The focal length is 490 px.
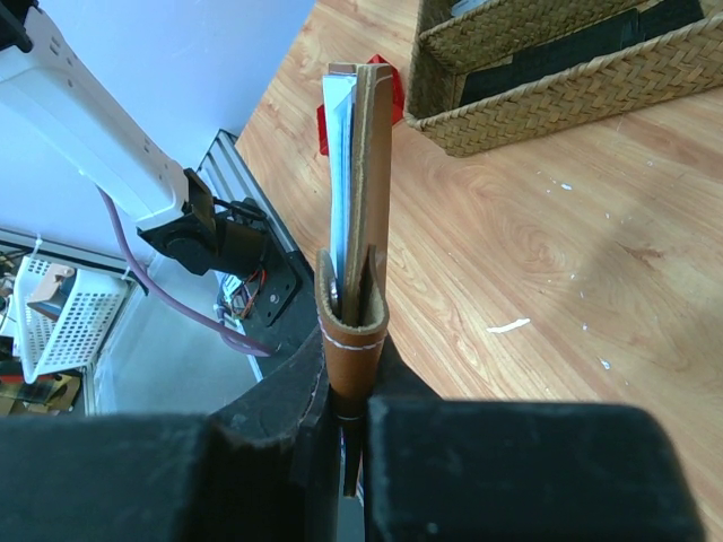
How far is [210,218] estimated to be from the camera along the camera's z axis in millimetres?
514

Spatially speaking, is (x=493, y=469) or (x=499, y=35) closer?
(x=493, y=469)

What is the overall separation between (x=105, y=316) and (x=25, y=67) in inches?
26.92

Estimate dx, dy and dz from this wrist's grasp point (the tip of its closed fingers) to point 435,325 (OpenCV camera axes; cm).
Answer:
(6.2, 2.7, 24.2)

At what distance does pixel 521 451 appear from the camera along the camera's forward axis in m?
0.03

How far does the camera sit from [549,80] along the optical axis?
295mm

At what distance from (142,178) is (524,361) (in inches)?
14.08

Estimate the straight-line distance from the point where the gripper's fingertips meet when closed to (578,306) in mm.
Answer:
215

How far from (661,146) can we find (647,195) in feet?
0.11

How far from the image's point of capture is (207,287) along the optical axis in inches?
27.67

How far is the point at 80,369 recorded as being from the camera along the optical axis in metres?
0.99

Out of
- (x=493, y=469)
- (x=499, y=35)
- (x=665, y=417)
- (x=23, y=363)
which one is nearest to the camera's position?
(x=493, y=469)

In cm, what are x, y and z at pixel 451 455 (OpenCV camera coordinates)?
(0.6, 1.2, 3.2)

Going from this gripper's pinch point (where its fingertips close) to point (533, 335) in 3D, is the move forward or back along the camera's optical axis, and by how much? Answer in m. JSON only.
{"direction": "forward", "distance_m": 0.178}

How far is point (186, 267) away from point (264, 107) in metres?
0.30

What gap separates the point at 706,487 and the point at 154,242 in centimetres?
48.4

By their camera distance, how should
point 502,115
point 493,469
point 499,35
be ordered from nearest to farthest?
point 493,469 < point 502,115 < point 499,35

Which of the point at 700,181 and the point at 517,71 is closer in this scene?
the point at 700,181

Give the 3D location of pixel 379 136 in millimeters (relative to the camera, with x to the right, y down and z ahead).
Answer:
(3, -25, 91)

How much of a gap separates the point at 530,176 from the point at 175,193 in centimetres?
32.2

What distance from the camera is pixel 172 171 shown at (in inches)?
18.53

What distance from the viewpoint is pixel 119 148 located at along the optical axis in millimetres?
410

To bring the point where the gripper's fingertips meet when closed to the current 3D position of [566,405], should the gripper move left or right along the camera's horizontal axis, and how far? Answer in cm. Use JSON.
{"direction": "right", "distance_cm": 1.6}

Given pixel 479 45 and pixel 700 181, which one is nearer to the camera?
pixel 700 181

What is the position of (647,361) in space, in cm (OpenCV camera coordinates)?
(16.5, 5.2, 27.3)

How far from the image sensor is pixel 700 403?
0.25 metres

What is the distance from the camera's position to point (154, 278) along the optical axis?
33.55 inches
